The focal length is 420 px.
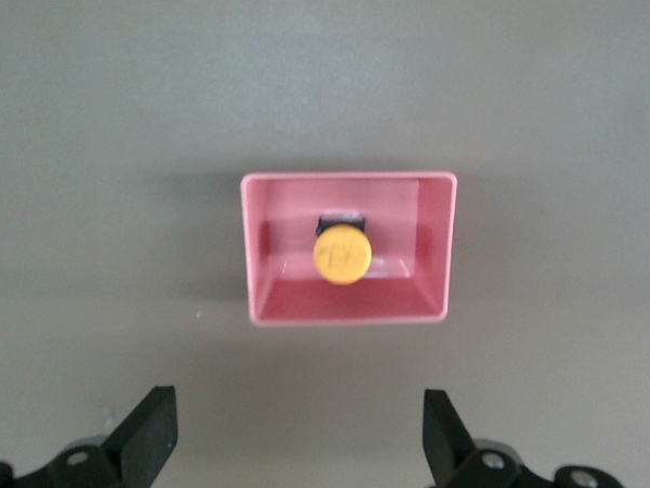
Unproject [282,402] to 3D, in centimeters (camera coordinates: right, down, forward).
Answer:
(-4.1, 15.2, 40.2)

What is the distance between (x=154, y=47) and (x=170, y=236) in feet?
0.483

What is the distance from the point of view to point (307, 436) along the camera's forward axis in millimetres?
413

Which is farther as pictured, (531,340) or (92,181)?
(531,340)

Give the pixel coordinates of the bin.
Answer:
(351,182)

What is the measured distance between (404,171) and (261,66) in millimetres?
139

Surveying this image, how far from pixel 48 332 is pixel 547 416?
1.581ft

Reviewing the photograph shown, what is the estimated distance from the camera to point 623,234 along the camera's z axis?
0.370 m

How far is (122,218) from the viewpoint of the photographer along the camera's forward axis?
351 millimetres

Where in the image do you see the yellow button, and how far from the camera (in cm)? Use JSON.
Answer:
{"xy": [341, 257], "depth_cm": 28.0}

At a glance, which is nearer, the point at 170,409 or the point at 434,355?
the point at 170,409

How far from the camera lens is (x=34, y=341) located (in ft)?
1.235

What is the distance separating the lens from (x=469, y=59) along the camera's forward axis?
12.86 inches

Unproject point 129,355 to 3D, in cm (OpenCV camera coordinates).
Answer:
(-17.8, 10.2, 38.3)

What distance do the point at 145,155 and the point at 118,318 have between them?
0.147m

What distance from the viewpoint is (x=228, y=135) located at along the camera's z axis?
33.6 centimetres

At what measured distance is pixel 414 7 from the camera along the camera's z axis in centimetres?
31.6

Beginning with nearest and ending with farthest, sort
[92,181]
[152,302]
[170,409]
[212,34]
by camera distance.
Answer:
1. [170,409]
2. [212,34]
3. [92,181]
4. [152,302]

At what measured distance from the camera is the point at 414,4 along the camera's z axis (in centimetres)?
31.5
